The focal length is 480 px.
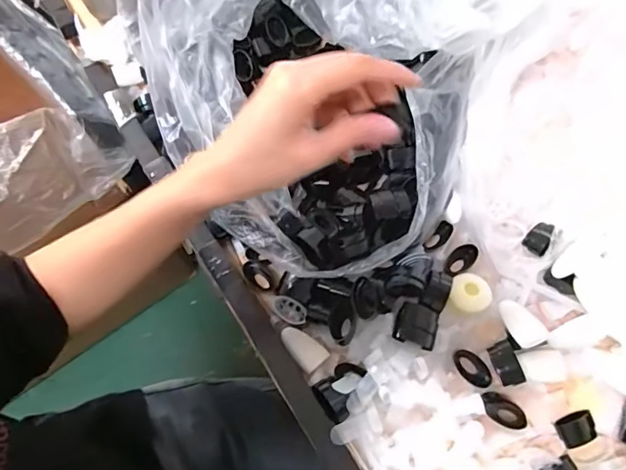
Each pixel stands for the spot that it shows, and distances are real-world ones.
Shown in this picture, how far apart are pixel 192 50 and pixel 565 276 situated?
0.37m

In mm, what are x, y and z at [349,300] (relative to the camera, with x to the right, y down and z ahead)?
(30, 54, 394)

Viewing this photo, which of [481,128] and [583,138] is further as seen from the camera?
[583,138]

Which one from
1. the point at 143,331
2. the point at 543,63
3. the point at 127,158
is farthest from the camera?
the point at 143,331

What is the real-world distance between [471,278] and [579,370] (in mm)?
110

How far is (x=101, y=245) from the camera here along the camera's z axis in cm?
35.2

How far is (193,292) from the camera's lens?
1.08m

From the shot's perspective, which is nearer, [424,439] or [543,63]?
[424,439]

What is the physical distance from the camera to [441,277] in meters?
0.40

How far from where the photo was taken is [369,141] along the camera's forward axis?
0.31m

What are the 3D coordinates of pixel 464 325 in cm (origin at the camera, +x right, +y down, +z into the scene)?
(12.4, 7.4, 39.3)

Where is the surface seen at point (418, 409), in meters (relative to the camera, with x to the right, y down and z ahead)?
(0.081, 0.134, 0.371)

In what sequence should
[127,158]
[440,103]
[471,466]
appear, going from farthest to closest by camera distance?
[127,158], [440,103], [471,466]

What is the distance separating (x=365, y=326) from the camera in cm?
39.1

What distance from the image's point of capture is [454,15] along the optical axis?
39.0 centimetres

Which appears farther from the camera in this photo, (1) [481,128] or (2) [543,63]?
(2) [543,63]

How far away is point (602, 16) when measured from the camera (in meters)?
0.50

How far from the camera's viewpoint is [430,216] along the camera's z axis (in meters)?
0.38

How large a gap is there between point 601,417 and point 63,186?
60.3cm

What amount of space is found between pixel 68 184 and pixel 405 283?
17.14 inches

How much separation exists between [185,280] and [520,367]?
2.787 ft

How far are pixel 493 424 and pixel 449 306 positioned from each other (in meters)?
0.09

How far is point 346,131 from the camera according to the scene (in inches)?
11.90
